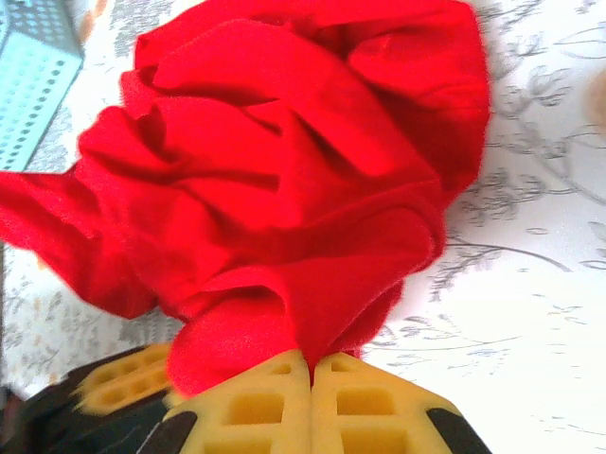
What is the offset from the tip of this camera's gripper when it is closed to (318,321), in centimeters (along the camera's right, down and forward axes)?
(0.2, -1.2, 0.1)

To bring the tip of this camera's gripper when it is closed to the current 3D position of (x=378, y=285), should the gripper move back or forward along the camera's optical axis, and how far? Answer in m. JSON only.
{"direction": "forward", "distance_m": 0.020}

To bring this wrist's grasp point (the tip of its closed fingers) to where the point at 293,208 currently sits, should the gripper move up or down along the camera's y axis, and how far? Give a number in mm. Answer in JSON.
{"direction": "up", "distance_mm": 46}

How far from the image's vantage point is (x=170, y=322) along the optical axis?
0.33 m

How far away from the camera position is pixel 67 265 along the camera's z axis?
31.4cm

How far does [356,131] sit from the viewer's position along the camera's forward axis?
192 millimetres

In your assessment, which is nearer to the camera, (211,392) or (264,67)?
(211,392)

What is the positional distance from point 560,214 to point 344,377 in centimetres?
15.0

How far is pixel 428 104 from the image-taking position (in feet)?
0.62

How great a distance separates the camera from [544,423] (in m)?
0.17

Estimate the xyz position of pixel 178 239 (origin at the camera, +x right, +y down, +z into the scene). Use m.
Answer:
(-0.081, 0.008, 0.236)

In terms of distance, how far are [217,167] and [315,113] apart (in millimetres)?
80

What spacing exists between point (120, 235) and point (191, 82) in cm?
11.8

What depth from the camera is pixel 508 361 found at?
0.18 m

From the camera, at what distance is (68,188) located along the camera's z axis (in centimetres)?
27.8

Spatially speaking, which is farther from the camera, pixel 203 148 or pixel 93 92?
pixel 93 92

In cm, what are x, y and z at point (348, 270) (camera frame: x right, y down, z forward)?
(1.4, 1.4, 11.7)

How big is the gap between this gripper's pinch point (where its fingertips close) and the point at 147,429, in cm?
11.2

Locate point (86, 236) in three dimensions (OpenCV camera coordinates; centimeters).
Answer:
(-18.2, 0.8, 30.5)

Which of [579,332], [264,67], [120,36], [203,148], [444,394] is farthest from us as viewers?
[120,36]

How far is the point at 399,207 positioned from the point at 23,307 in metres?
0.58

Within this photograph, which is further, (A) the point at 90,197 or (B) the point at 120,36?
(B) the point at 120,36

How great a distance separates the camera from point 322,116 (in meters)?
0.20

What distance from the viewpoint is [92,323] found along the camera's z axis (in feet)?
1.33

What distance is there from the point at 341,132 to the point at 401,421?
159mm

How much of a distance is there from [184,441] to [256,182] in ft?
0.62

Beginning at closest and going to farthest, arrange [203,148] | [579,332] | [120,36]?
1. [579,332]
2. [203,148]
3. [120,36]
